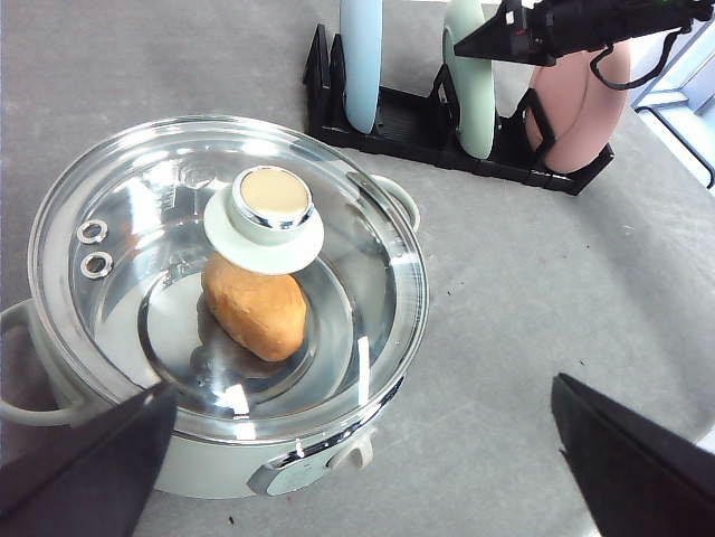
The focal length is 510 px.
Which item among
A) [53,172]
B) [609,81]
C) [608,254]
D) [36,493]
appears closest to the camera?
[36,493]

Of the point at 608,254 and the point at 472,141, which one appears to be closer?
the point at 472,141

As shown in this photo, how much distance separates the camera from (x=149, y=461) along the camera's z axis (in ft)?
0.34

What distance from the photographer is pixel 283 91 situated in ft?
2.15

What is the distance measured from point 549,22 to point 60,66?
1.672 ft

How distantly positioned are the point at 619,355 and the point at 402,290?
35.5cm

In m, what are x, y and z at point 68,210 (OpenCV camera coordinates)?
(-0.180, -0.034, 0.303)

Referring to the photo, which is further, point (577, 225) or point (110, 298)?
point (577, 225)

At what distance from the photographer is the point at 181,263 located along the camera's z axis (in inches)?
16.41

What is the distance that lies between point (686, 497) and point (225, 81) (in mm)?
652

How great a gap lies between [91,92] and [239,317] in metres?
0.35

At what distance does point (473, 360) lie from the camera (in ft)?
1.69

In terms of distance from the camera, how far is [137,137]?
0.34 meters

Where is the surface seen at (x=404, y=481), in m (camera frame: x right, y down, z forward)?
(0.027, 0.177, 0.421)

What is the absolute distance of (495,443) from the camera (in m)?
0.47

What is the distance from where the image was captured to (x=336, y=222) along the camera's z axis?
42.3 centimetres

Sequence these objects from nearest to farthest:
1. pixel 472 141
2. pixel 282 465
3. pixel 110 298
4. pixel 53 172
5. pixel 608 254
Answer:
pixel 282 465
pixel 110 298
pixel 53 172
pixel 472 141
pixel 608 254

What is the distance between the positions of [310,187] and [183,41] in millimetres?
368

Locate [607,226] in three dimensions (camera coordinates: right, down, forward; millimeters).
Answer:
(337, -59, 730)

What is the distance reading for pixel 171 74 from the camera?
1.974ft

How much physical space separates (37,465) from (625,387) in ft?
1.96

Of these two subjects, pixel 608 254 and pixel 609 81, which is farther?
pixel 608 254

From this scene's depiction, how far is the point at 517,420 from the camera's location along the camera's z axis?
49.3 centimetres
